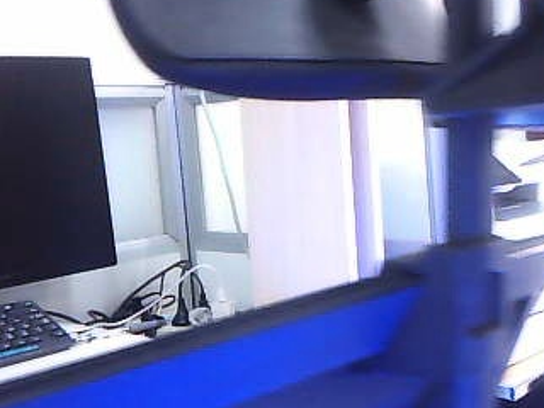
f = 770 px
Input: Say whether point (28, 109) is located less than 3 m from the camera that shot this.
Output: yes
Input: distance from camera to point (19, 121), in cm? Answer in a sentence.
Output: The depth of point (19, 121) is 122.0 cm.
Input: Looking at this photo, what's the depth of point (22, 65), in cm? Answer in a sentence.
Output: The camera is separated from point (22, 65) by 122.1 cm.
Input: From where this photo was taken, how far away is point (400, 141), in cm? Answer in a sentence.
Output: In this image, the depth of point (400, 141) is roughly 112.6 cm.
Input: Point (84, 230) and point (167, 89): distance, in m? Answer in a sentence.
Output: Measured point to point, point (84, 230) and point (167, 89) are 0.350 m apart.
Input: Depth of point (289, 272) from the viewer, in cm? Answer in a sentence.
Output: Point (289, 272) sits 116.0 cm from the camera.
